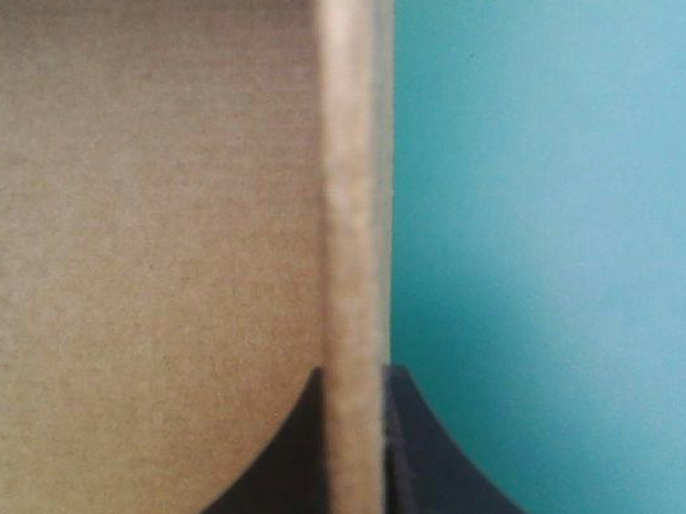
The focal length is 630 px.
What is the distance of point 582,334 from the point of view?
273 millimetres

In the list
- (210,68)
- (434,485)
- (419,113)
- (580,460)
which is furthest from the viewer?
(419,113)

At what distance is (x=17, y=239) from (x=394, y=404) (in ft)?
0.348

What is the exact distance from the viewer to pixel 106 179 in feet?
0.503

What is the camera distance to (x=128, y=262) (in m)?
0.154

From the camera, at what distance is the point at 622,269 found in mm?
274

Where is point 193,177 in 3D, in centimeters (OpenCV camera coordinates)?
(-3.6, -1.9, 15.2)

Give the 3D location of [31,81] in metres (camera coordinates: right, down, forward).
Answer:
(-0.074, -0.042, 0.152)

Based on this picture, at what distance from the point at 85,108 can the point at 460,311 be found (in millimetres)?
193

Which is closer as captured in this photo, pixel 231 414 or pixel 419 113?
pixel 231 414

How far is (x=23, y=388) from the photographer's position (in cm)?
15.9

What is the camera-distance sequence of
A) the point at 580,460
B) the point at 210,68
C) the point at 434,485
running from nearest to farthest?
the point at 434,485
the point at 210,68
the point at 580,460

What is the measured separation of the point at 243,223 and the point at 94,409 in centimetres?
5.9

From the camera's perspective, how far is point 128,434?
158mm

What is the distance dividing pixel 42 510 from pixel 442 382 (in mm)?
174

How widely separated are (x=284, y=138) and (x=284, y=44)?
22 mm

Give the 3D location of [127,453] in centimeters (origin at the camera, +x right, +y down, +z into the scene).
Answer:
(-5.3, 4.8, 15.8)

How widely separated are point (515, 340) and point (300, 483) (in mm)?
218

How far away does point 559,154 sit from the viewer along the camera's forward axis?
298 millimetres

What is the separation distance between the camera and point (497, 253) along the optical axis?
0.295 metres

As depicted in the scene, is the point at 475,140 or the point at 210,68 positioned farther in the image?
the point at 475,140

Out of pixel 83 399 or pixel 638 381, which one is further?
pixel 638 381

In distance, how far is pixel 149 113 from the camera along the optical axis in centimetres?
15.2
